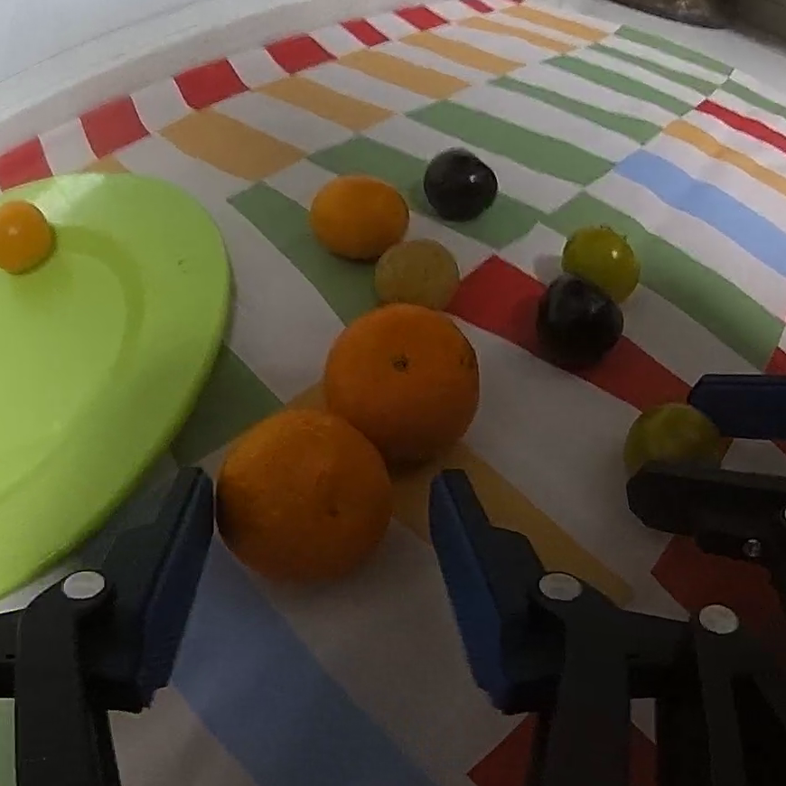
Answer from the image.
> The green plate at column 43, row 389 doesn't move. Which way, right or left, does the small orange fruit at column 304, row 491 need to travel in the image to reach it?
left
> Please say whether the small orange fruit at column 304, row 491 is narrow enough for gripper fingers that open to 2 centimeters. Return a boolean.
False
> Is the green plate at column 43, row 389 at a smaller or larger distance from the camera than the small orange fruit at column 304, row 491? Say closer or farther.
farther
